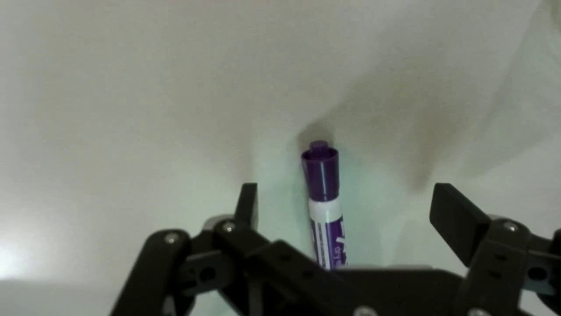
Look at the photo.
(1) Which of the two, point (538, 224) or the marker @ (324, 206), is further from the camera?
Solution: It's point (538, 224).
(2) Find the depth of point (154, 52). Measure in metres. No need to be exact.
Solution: It's 0.15 m away.
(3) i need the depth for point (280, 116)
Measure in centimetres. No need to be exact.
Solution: I'd say 16 cm.
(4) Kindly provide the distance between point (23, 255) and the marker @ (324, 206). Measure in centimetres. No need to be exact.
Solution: I'd say 17 cm.
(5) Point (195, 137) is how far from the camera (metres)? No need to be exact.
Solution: 0.16 m.
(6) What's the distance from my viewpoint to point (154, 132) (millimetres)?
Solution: Roughly 163 mm.
